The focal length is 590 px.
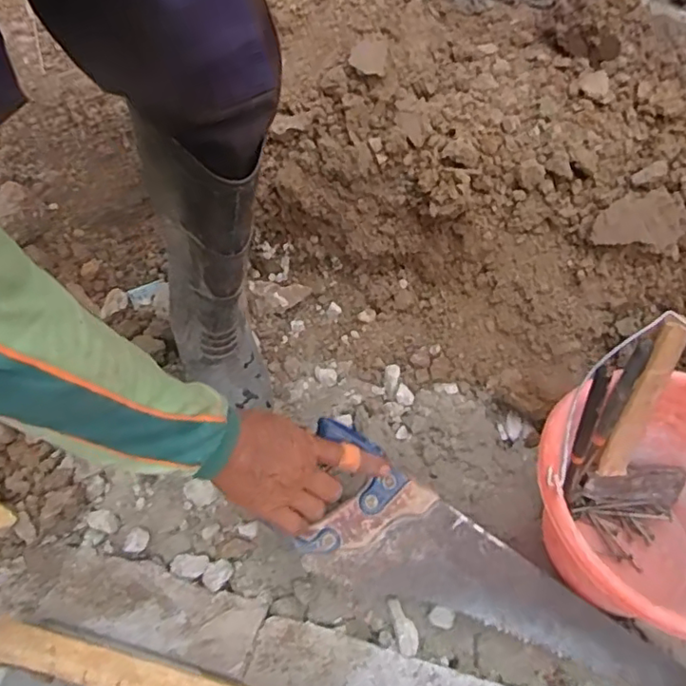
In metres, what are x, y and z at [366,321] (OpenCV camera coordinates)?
(0.031, -0.029, 0.801)

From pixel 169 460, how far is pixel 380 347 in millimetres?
394

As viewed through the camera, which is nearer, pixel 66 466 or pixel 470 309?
pixel 66 466

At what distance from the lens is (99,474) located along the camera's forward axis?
0.683 metres

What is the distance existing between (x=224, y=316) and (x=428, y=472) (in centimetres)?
30.1

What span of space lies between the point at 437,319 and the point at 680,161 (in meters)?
0.367

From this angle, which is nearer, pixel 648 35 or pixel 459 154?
pixel 459 154

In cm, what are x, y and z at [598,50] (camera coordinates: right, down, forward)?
(33.6, -38.5, 77.9)

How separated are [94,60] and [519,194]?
1.664 feet

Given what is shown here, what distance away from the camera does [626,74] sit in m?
0.790

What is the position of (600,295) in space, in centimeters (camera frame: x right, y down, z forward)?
(32.4, -5.9, 74.6)

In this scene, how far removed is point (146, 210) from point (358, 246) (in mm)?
297

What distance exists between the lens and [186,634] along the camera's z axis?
0.588 meters

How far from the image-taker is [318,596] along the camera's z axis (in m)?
0.616

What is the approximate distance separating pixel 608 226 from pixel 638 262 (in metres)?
0.083

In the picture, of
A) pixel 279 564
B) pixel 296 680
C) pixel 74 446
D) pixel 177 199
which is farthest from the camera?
pixel 279 564

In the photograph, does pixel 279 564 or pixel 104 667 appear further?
pixel 279 564

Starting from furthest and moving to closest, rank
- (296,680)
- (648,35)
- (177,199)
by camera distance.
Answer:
(648,35) > (296,680) > (177,199)

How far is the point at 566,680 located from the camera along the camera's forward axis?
0.592m

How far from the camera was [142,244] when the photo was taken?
0.802 metres

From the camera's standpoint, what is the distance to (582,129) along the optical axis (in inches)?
30.19

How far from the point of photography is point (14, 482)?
26.24 inches

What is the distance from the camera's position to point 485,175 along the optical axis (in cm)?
73.8
